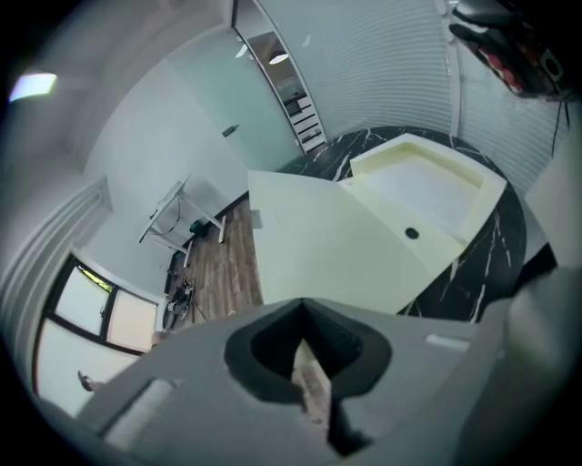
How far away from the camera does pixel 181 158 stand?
1.455 m

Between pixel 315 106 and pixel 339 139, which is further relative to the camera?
pixel 315 106

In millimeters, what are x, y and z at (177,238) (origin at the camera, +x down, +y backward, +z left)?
(136, -2170, 2272)

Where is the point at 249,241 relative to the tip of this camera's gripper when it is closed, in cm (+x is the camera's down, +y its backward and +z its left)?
(7.3, -146.1, 55.4)

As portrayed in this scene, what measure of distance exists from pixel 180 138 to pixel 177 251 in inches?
85.64

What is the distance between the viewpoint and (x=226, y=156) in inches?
66.82

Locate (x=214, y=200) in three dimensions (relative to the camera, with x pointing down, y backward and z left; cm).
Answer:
(-50.4, -206.3, 135.8)

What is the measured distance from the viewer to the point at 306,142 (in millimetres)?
2254

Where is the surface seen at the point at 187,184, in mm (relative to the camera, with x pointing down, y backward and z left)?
(-709, -1714, 1640)

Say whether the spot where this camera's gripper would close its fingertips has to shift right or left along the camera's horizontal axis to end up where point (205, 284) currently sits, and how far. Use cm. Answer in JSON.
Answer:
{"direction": "left", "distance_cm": 116.2}

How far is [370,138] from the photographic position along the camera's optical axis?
48.1cm

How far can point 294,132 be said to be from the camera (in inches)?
71.61

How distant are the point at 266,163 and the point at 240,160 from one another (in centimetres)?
39.3

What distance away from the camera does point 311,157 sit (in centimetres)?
58.2

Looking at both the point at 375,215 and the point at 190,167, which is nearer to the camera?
the point at 375,215

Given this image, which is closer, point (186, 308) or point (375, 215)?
point (375, 215)

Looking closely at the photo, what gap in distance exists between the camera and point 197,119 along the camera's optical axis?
123.9 cm

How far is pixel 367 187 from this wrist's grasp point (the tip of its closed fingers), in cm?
32.3

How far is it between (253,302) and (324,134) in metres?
1.711

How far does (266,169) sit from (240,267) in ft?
4.783

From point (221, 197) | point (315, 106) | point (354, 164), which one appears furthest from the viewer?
point (221, 197)

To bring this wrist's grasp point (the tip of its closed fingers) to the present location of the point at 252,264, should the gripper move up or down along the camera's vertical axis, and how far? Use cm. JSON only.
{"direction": "down", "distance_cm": 29.0}

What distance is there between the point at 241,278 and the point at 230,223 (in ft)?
3.453

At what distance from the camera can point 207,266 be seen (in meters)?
1.680

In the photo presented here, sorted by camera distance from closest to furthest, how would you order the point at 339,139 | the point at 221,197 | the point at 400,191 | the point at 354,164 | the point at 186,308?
the point at 400,191, the point at 354,164, the point at 339,139, the point at 186,308, the point at 221,197

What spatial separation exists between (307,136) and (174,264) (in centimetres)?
359.7

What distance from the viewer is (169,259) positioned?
7.108ft
